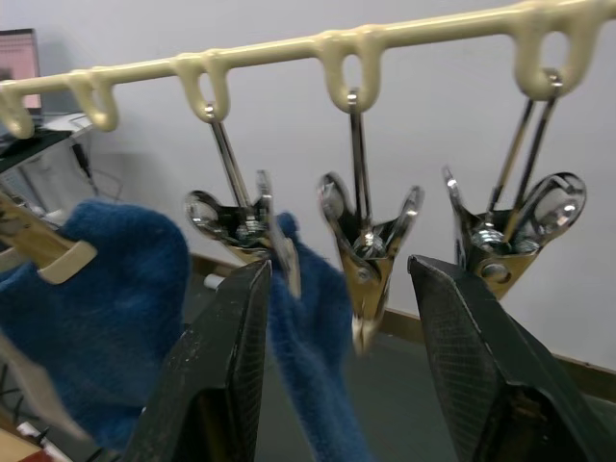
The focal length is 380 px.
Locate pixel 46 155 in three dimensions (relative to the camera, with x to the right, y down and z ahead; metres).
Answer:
(-0.648, -0.177, 0.913)

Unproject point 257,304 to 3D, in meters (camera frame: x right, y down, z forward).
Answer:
(-0.011, 0.017, 0.082)

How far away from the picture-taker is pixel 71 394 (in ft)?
0.714

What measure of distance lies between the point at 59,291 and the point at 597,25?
0.221 metres

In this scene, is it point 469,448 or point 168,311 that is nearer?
point 469,448

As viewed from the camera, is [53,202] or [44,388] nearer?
[44,388]

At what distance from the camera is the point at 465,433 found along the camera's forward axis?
0.227ft

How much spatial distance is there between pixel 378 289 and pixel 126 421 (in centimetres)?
20.0

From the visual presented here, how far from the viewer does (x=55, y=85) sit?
0.128 metres

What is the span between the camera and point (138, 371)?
0.207m

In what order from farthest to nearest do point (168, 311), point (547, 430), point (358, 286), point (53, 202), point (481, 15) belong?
1. point (53, 202)
2. point (168, 311)
3. point (358, 286)
4. point (481, 15)
5. point (547, 430)

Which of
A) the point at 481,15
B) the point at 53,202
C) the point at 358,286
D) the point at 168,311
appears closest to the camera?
the point at 481,15

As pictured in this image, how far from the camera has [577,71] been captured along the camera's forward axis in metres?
0.095

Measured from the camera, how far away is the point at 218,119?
0.420ft

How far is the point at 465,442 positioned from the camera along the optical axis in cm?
6.9

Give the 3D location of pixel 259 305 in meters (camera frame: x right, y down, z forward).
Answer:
(-0.011, 0.018, 0.084)

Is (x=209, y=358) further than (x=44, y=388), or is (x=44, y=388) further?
(x=44, y=388)

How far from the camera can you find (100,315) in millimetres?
185

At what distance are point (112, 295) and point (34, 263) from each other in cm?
3.6

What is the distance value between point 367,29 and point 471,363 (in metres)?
0.083

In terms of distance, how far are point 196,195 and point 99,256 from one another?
0.084 m

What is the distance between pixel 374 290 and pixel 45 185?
1063mm

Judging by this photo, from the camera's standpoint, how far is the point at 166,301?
190 mm
